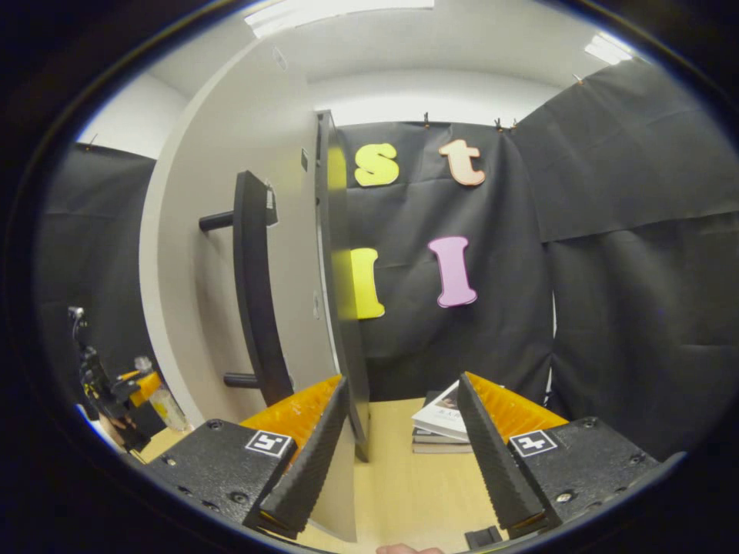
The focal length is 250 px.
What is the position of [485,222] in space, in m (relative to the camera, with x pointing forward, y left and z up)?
(0.900, -0.465, 0.256)

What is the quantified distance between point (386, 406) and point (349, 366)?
1.680ft

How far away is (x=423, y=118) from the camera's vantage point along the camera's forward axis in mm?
1015

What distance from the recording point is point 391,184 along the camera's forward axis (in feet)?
3.257

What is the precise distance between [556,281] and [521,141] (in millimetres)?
772

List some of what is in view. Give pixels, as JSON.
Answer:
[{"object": "wooden table", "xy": [407, 492]}, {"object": "bottle", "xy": [172, 408]}]

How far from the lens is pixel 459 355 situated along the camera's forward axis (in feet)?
3.008

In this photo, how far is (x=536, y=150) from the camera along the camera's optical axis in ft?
2.487

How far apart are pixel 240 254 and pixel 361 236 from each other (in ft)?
2.966

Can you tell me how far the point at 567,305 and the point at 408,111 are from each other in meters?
1.319

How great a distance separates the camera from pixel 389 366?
93.4 centimetres

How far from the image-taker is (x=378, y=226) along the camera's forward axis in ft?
3.226

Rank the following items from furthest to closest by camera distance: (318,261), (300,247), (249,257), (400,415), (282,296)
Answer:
1. (400,415)
2. (318,261)
3. (300,247)
4. (282,296)
5. (249,257)

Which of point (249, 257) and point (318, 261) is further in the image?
point (318, 261)

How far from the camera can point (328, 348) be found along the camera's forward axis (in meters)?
0.416

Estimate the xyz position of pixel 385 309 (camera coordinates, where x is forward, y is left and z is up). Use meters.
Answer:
(0.953, -0.061, -0.145)

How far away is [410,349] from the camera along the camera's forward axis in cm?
93.1

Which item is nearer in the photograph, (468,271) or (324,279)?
(324,279)
